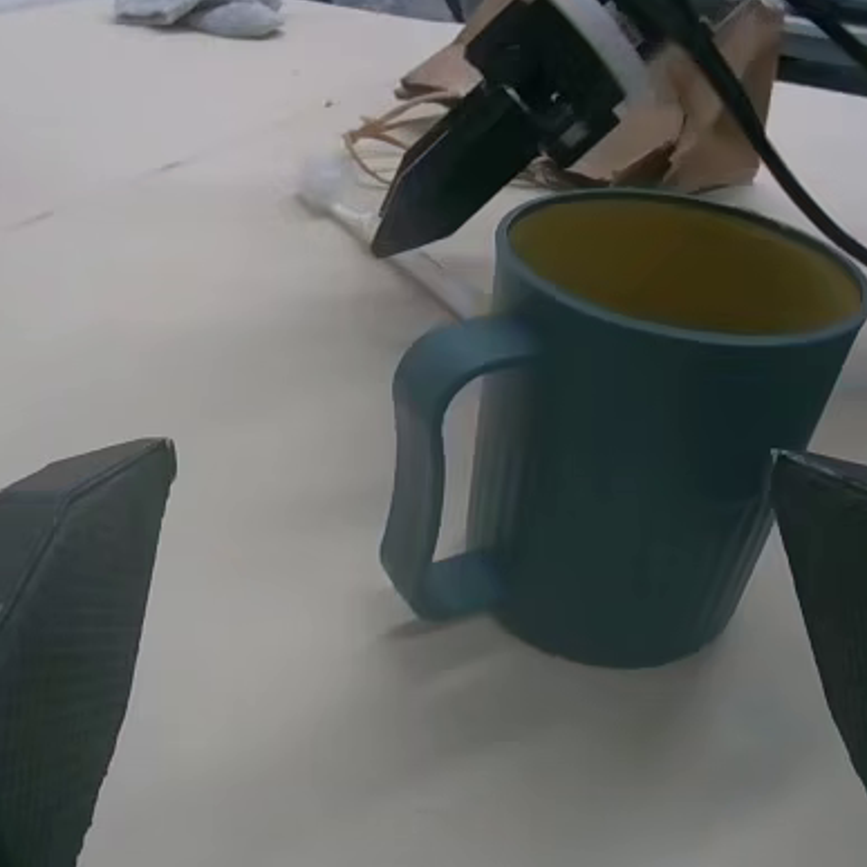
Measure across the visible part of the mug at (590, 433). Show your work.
Physical size: about 11.7 cm
Edges: (502, 626), (697, 201)
Size in pixels = sqrt((697 - 502)^2 + (626 - 201)^2) = 468 px
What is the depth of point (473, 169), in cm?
31.0
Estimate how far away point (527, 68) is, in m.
0.292
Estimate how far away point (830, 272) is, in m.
0.200
